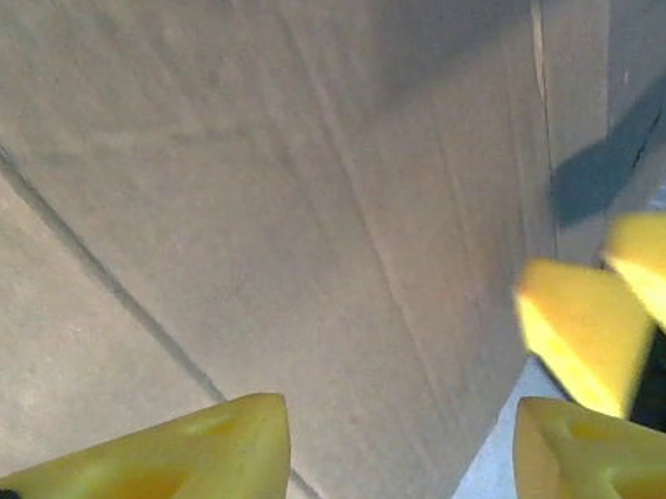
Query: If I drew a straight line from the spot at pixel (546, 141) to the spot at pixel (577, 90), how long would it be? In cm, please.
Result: 3.5
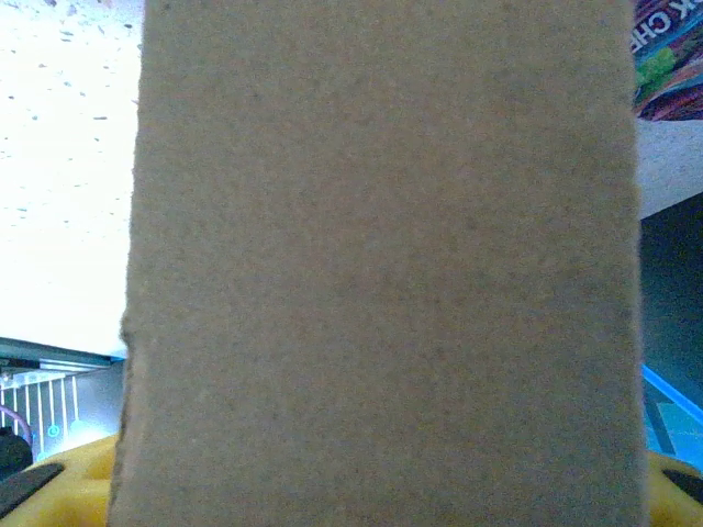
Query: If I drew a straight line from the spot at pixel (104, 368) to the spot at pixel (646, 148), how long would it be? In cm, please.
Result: 80.3
